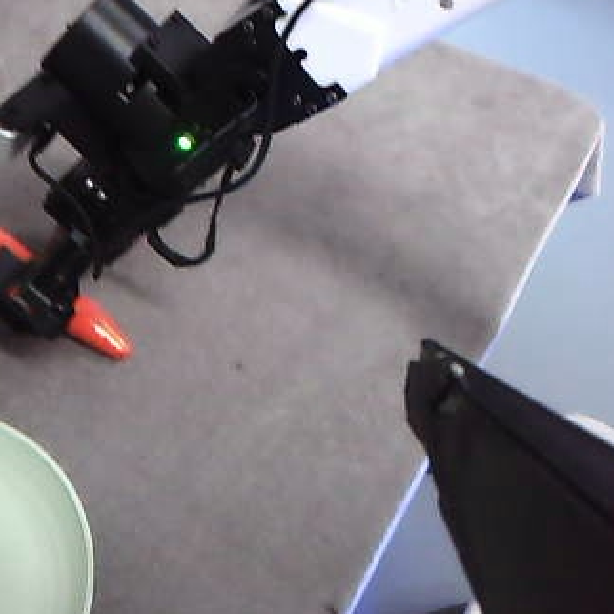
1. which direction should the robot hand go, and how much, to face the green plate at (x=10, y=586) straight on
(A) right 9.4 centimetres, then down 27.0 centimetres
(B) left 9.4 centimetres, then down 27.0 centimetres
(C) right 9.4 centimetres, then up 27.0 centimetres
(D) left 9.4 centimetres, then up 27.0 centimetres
(B) left 9.4 centimetres, then down 27.0 centimetres
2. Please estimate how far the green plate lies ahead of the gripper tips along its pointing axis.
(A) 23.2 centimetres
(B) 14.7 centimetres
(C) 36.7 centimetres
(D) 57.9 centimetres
(A) 23.2 centimetres
